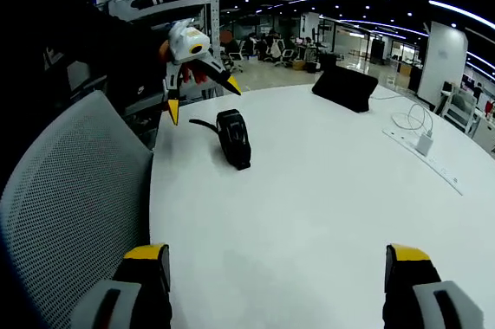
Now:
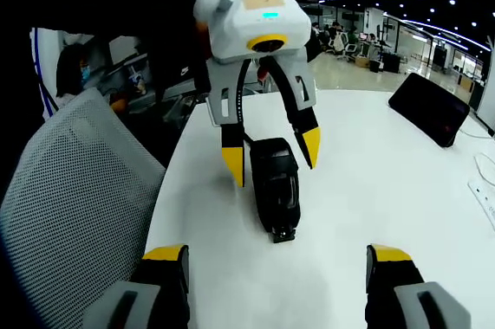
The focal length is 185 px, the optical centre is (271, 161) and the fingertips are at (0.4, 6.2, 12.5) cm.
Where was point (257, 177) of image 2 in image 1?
[223, 127]
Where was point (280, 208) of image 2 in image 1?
[238, 142]
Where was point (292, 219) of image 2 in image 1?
[247, 153]
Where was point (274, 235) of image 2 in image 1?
[237, 165]
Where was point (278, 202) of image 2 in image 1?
[236, 137]
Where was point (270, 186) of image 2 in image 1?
[231, 130]
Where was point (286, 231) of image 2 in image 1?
[244, 162]
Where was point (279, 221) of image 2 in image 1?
[239, 154]
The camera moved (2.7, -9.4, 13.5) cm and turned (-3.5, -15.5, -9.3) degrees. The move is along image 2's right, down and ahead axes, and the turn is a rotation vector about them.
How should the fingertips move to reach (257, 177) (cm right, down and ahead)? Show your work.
Match in image 1: (223, 127)
Lens distortion: small
With the camera's turn undone = (223, 127) rotated by (3.5, 15.5, 9.3) degrees = (280, 113)
Disparity in y = 113 − 177 = -64 px
Pixels from centre = 113 − 161 = -48 px
Depth = (focal length × move down − pixels from centre × move ahead) ÷ disparity = (185 × (-9.4) − (-48) × 13.5) ÷ (-64) = (-1739 − (-648)) ÷ (-64) = -1091 ÷ (-64) = 17.0 cm
Right of the camera = (x − centre x) × depth ÷ focal length = (257 − 271) × 17.0 ÷ 185 = -1.3 cm
Down from the camera = (y − centre y) × depth ÷ focal length = (177 − 161) × 17.0 ÷ 185 = 1.5 cm
From the fingertips = (right, down, depth) − fingertips = (-1.3, 1.5, 17.0) − (0.4, 6.2, 12.5) = (-1.7, -4.7, 4.5) cm
Between the fingers? no
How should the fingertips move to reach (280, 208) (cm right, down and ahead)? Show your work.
Match in image 1: (238, 142)
Lens distortion: small
With the camera's turn undone = (238, 142) rotated by (3.5, 15.5, 9.3) degrees = (293, 130)
Disparity in y = 130 − 208 = -78 px
Pixels from centre = 130 − 161 = -31 px
Depth = (focal length × move down − pixels from centre × move ahead) ÷ disparity = (185 × (-9.4) − (-31) × 13.5) ÷ (-78) = (-1739 − (-418.5)) ÷ (-78) = -1320.5 ÷ (-78) = 16.9 cm
Right of the camera = (x − centre x) × depth ÷ focal length = (280 − 271) × 16.9 ÷ 185 = 0.8 cm
Down from the camera = (y − centre y) × depth ÷ focal length = (208 − 161) × 16.9 ÷ 185 = 4.3 cm
From the fingertips = (right, down, depth) − fingertips = (0.8, 4.3, 16.9) − (0.4, 6.2, 12.5) = (0.4, -1.9, 4.4) cm
Between the fingers? no
